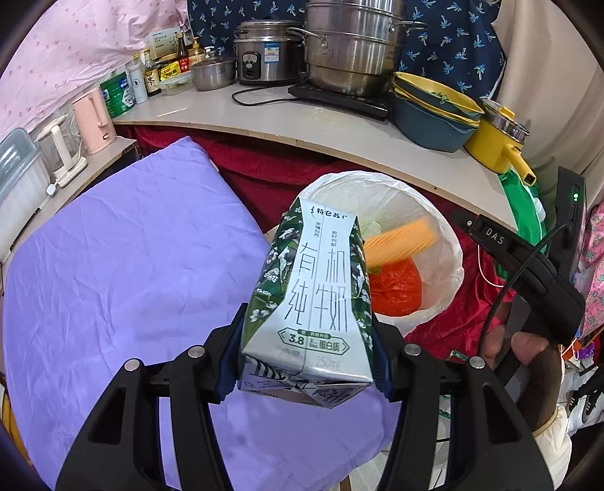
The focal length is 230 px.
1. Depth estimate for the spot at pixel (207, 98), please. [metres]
It's roughly 0.61 m from the lens.
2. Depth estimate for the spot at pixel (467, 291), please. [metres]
It's roughly 0.58 m from the lens.
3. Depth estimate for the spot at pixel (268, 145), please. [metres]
It's roughly 0.57 m from the lens.
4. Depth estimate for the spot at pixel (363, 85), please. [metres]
It's roughly 0.48 m from the lens.
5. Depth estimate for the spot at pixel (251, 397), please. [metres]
It's roughly 0.20 m from the lens.
